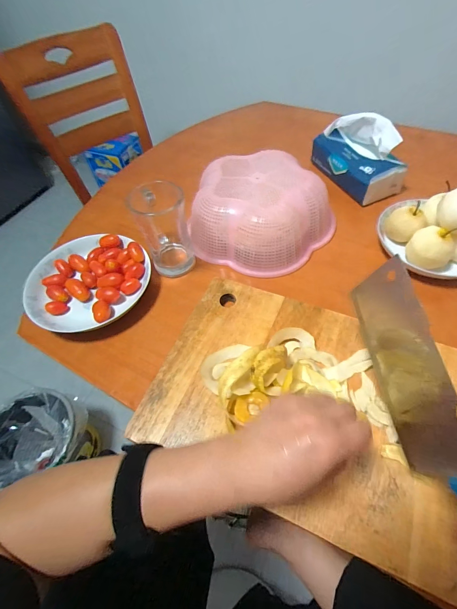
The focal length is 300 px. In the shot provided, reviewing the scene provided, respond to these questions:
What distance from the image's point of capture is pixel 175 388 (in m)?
0.364

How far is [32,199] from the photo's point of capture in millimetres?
1752

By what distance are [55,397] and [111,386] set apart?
1.986 feet

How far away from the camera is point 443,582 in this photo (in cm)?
25.3

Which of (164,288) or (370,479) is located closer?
(370,479)

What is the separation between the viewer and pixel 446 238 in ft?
1.402

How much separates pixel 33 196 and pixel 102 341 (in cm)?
178.6

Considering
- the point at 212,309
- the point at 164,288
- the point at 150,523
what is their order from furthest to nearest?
the point at 164,288, the point at 212,309, the point at 150,523

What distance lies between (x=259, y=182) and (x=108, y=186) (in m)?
0.310

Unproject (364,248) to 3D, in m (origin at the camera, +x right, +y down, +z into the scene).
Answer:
(0.226, -0.094, 0.492)

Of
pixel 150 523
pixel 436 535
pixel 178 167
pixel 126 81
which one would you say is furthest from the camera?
pixel 126 81

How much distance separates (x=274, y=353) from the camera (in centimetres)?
33.6

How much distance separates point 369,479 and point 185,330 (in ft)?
0.880

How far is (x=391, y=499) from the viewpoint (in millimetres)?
289

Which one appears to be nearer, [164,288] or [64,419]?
[164,288]

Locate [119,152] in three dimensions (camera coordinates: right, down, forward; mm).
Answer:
(-590, -828, 1606)

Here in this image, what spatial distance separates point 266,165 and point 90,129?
0.913m

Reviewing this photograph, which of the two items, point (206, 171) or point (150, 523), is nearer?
point (150, 523)

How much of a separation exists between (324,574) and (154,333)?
43.2cm

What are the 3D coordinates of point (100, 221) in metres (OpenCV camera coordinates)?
(-0.237, -0.155, 0.549)

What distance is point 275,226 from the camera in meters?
0.440

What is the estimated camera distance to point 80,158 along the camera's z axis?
170.2cm

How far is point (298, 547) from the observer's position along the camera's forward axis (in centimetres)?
46.8
